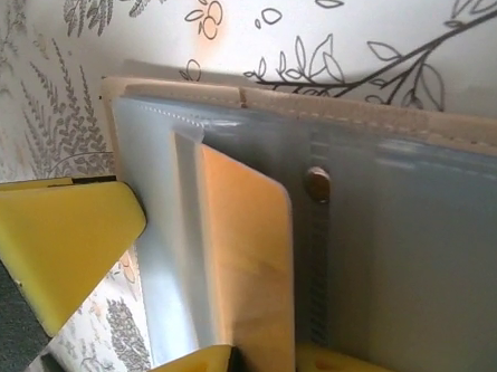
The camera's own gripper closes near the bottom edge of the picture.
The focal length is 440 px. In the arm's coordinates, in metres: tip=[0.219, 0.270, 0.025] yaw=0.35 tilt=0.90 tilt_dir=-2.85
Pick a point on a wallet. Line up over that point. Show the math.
Wallet: pixel (428, 245)
Spot straight below the gripper: (262, 363)
Gap right in the image ≈ 0.029 m
Gap up in the image ≈ 0.038 m
Image right, in the arm's axes = (cos(yaw), sin(yaw)) = (cos(0.35), sin(0.35)) = (0.939, 0.343)
Image up, in the arm's axes = (-sin(yaw), cos(yaw)) = (-0.343, 0.939)
Move = gap right × image right + gap up × image up = 0.029 × (0.939, 0.343) + 0.038 × (-0.343, 0.939) = (0.014, 0.046) m
Goal = tip + move = (0.219, 0.270) + (0.014, 0.046) = (0.233, 0.316) m
Length of the move = √(0.014² + 0.046²) = 0.048 m
Lined up before moving (within 0.02 m)? 0.048 ≥ 0.02, so no
